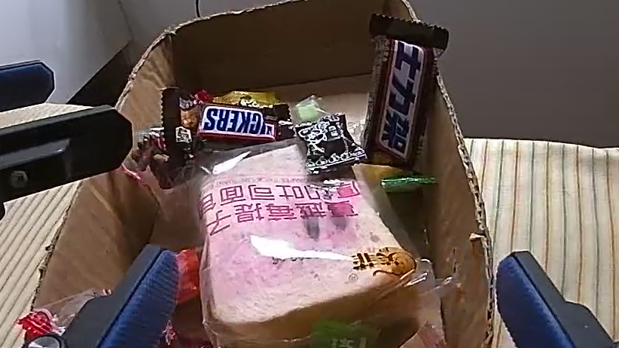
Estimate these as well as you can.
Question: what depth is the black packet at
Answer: about 22 cm

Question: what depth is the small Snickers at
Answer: about 24 cm

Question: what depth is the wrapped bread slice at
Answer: about 18 cm

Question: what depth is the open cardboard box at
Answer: about 16 cm

